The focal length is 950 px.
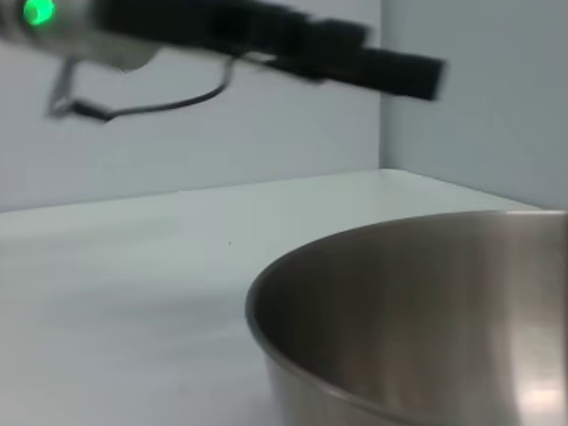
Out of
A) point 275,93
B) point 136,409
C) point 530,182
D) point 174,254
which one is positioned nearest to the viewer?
point 136,409

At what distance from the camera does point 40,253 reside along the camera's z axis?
0.72 meters

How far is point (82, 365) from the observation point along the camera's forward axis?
49.5cm

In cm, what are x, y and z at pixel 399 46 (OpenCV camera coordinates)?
(11.8, -17.0, 96.5)

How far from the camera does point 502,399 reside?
1.248 feet

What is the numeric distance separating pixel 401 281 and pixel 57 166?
1.819 feet

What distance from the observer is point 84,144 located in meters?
0.88

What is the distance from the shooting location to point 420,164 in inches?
38.12

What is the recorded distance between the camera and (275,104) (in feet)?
3.11

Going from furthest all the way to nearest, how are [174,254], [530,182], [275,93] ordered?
[275,93] > [530,182] > [174,254]

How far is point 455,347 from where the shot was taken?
383mm

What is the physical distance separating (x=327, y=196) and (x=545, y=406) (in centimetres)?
52.9

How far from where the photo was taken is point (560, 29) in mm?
767

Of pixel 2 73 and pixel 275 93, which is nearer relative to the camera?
pixel 2 73

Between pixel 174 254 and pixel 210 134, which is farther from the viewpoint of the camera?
pixel 210 134

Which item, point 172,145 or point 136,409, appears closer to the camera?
point 136,409

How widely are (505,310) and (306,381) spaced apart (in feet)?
0.55

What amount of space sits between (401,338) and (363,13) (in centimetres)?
64.6

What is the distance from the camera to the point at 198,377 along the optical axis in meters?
0.48

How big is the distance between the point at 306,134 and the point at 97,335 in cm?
47.3

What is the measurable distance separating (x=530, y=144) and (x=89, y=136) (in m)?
0.39

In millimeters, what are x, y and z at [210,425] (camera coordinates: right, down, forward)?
(-32, 93, 424)

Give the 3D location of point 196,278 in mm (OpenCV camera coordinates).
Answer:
(-59, 44, 646)
